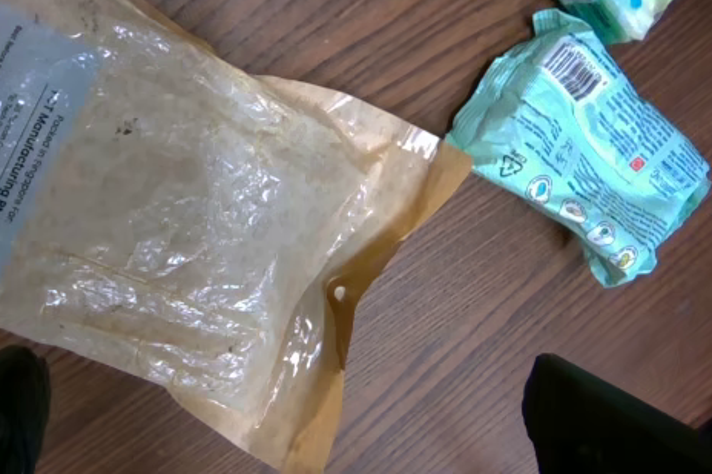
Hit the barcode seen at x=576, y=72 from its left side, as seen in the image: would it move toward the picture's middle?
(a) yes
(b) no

(b) no

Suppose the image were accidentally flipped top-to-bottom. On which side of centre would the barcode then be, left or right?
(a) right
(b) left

(a) right

